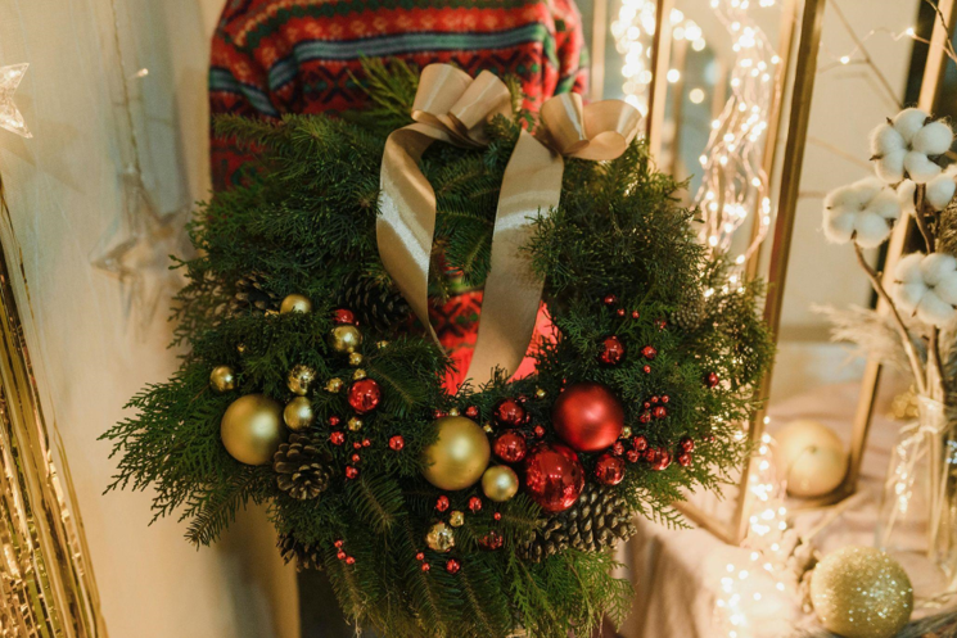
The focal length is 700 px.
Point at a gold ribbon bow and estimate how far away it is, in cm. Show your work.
Pixel: (515, 208)
Opposite edges: (466, 375), (508, 90)
Apparent size = sqrt((508 - 466)**2 + (375 - 90)**2) = 288 px
Real size ~ 23.4 cm
Depth = focal length * real size / apparent size = 700 * 23.4 / 288 = 56.9 cm
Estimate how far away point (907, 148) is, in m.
0.572
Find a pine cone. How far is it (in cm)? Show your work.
Pixel: (583, 525)
Opposite edges: (522, 552), (627, 506)
Apparent size = sqrt((627 - 522)**2 + (552 - 506)**2) = 115 px
Real size ~ 8.3 cm
Depth = focal length * real size / apparent size = 700 * 8.3 / 115 = 50.5 cm
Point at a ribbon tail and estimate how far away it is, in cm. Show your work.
Pixel: (515, 262)
Opposite edges: (490, 380), (536, 141)
Apparent size = sqrt((536 - 490)**2 + (380 - 141)**2) = 243 px
Real size ~ 19.6 cm
Depth = focal length * real size / apparent size = 700 * 19.6 / 243 = 56.5 cm
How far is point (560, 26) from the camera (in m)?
0.692
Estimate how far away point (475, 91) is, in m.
0.594
